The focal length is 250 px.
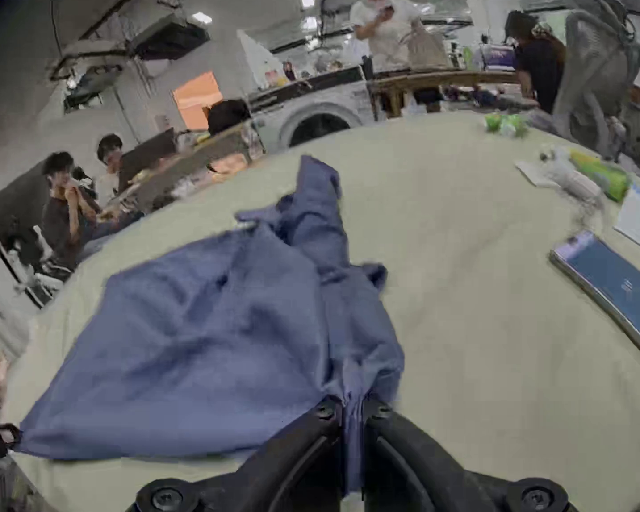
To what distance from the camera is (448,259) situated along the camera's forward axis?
0.198m

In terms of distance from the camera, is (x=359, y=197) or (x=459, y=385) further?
(x=359, y=197)

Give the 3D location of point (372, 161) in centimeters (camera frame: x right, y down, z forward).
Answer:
(9.1, -17.3, 43.8)

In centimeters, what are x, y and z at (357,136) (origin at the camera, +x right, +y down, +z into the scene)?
(9.5, -33.7, 66.2)

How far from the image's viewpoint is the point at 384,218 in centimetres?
27.1

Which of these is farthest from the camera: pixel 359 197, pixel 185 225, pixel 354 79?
pixel 354 79

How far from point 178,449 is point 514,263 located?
286mm

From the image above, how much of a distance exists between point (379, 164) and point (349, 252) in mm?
251

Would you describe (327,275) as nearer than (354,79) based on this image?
Yes

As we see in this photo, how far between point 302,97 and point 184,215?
36.54 inches

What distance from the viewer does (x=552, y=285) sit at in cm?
14.4

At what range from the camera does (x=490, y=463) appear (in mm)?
78

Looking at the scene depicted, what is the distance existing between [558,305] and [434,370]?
0.377ft

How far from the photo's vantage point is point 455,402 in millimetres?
111

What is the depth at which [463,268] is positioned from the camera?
18.5 centimetres

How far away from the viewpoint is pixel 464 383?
0.386ft

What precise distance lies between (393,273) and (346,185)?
209 millimetres

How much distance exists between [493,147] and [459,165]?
0.499ft

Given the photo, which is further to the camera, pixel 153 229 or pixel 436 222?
pixel 153 229

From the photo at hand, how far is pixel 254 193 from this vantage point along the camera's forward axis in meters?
0.468

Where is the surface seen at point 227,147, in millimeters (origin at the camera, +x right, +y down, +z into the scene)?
(-517, -605, 1288)

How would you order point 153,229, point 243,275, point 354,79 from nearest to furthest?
point 243,275 → point 153,229 → point 354,79

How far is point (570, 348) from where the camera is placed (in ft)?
0.337
